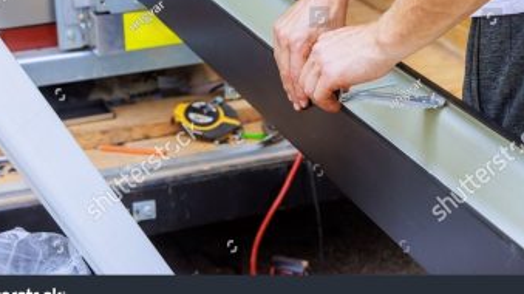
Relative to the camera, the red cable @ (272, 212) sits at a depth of 2.92 meters.
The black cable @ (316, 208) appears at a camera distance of 2.99 meters.
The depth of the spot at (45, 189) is 2.14 meters.
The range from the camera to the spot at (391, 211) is 2.10 meters.
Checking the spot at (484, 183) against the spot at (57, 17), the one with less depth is the spot at (484, 183).
